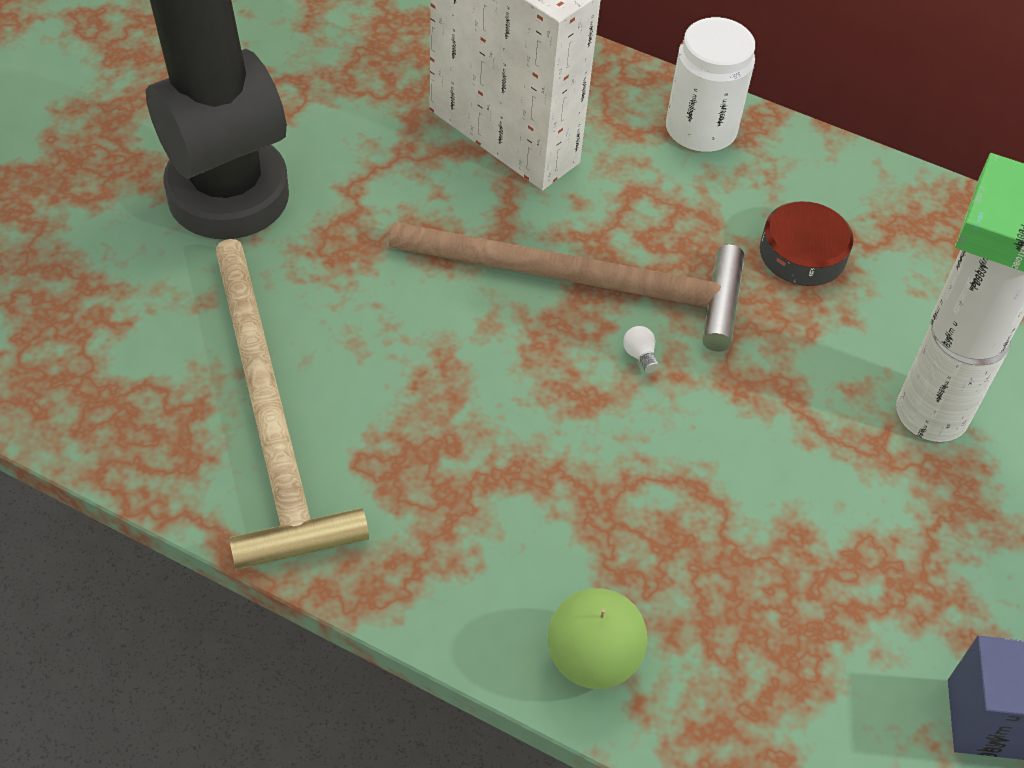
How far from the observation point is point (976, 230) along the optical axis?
1086 mm

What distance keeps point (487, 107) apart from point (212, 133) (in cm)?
28.4

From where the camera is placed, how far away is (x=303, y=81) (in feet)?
5.031

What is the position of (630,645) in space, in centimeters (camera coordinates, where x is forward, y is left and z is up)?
(110.1, -8.9, -19.7)

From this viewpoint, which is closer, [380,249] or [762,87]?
[380,249]

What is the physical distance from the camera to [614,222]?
143.8cm

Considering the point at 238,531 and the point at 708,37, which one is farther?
the point at 708,37

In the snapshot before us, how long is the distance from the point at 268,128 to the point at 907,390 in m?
0.617

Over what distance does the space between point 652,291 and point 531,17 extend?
27.3cm

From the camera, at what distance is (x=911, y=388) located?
4.185 ft

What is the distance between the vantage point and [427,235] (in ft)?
4.532

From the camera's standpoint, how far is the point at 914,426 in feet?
4.243

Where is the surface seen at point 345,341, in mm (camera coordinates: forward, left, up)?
(1334, 152, 39)

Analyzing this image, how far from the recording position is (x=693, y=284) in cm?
136.2

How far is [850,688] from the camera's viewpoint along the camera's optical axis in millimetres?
1156

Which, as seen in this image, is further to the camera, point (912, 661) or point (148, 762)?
point (148, 762)

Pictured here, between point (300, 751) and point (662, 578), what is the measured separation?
37.43 inches
